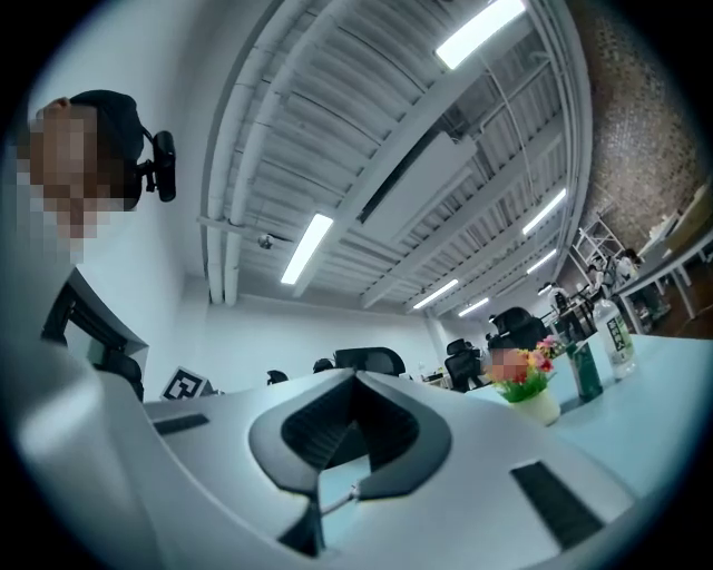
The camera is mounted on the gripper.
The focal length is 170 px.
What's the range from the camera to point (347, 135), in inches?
56.5 in
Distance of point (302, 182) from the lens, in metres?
1.772 m
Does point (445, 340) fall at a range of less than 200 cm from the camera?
Nope
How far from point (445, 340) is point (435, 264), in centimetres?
246.5 cm
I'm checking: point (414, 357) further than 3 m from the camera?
Yep
